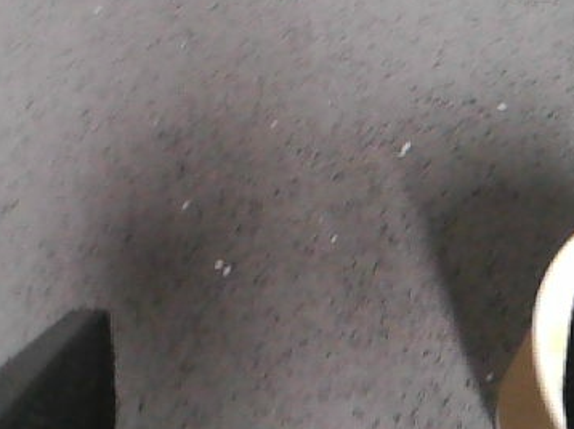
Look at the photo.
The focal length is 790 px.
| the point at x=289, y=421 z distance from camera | 33.1 centimeters |
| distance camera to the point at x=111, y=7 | 42.2 centimeters |
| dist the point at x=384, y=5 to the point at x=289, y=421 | 21.9 centimeters |
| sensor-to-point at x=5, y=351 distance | 34.9 centimeters |
